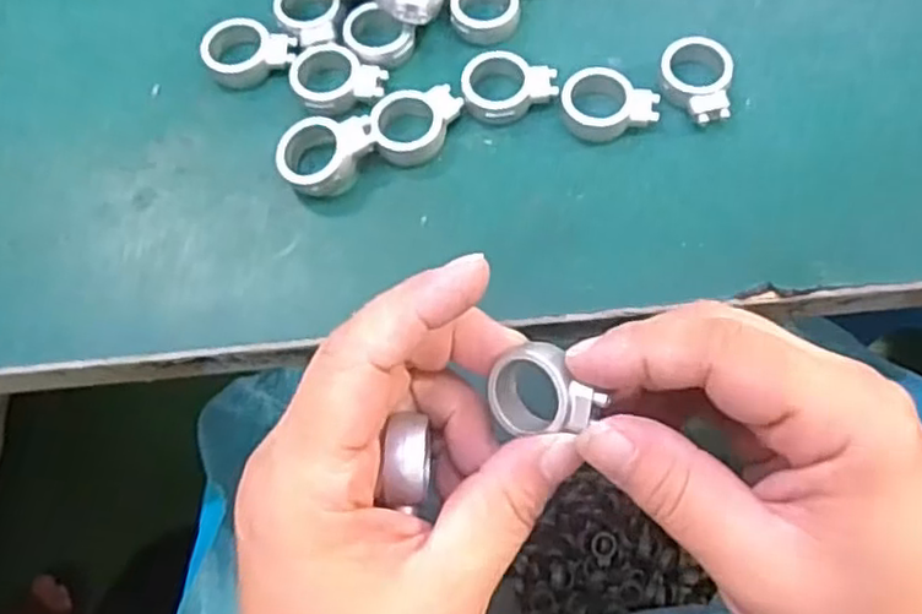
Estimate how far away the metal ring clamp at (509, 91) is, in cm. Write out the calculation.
Edge pixels: (460, 87), (559, 87)
True size ≈ 3.6 cm
Apparent size = 559 - 460 = 99 px
Focal length ≈ 810 px
Depth = focal length × true size / apparent size = 810 × 3.6 / 99 = 29.5 cm
